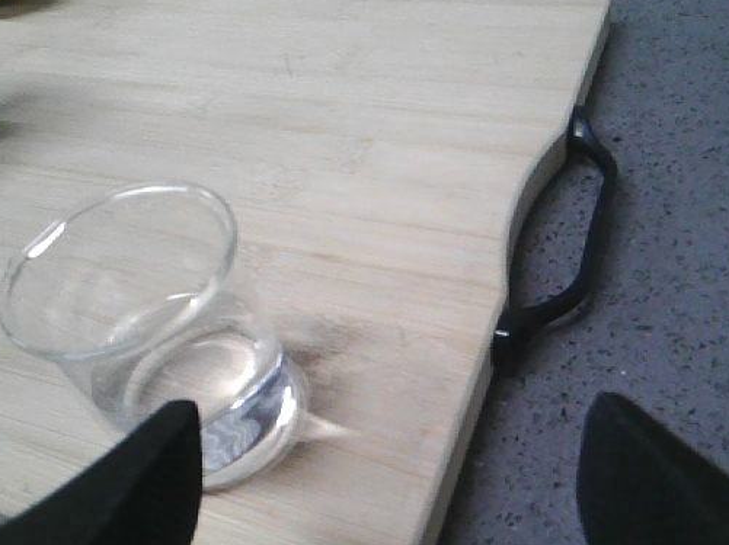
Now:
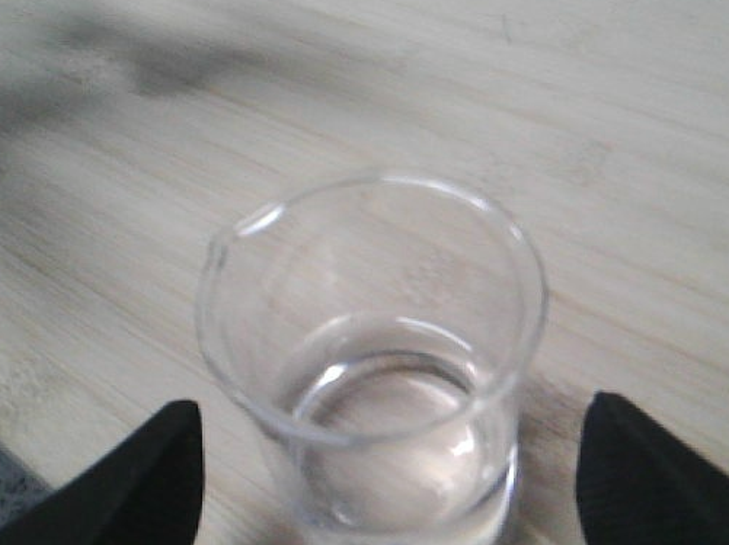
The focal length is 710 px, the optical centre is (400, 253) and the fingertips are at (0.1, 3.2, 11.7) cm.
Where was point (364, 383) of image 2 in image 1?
[179, 350]
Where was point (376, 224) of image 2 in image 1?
[136, 231]
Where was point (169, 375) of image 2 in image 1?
[32, 391]
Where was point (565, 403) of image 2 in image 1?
[340, 330]
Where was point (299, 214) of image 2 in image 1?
[76, 235]
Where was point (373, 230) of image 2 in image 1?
[142, 236]
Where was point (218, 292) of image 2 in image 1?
[18, 299]
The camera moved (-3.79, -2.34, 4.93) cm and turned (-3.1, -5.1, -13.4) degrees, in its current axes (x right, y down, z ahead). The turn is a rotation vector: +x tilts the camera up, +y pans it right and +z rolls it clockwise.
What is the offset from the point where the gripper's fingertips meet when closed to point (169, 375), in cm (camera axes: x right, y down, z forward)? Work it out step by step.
Match in image 1: (32, 391)
Lens distortion: small
With the camera's turn undone = (32, 391) rotated by (3.1, 5.1, 13.4) degrees = (94, 270)
Parallax in y = 270 - 375 = -105 px
Pixels from centre = 270 - 253 = 17 px
Depth = (focal length * move down - pixels from centre * move ahead) / parallax = (710 * (-2.34) - 17 * 4.93) / (-105) = (-1661.4 - 83.81) / (-105) = -1745.21 / (-105) = 16.6 cm
Right of the camera = (x - centre x) * depth / focal length = (169 - 400) * 16.6 / 710 = -5.4 cm
Down from the camera = (y - centre y) * depth / focal length = (375 - 253) * 16.6 / 710 = 2.9 cm
From the fingertips = (right, down, depth) - fingertips = (-5.4, 2.9, 16.6) - (0.1, 3.2, 11.7) = (-5.5, -0.3, 4.9) cm
Between the fingers? no
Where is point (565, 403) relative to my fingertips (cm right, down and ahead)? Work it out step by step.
Match in image 1: (340, 330)
Lens distortion: small
With the camera's turn undone = (340, 330) rotated by (3.1, 5.1, 13.4) degrees = (391, 283)
Parallax in x = 391 - 565 = -174 px
Pixels from centre = 391 - 400 = -9 px
Depth = (focal length * move right - pixels from centre * move ahead) / parallax = (710 * (-3.79) - (-9) * 4.93) / (-174) = (-2690.9 - (-44.37)) / (-174) = -2646.53 / (-174) = 15.2 cm
Right of the camera = (x - centre x) * depth / focal length = (565 - 400) * 15.2 / 710 = 3.5 cm
Down from the camera = (y - centre y) * depth / focal length = (403 - 253) * 15.2 / 710 = 3.2 cm
From the fingertips = (right, down, depth) - fingertips = (3.5, 3.2, 15.2) - (0.1, 3.2, 11.7) = (3.4, 0.0, 3.5) cm
Between the fingers? no
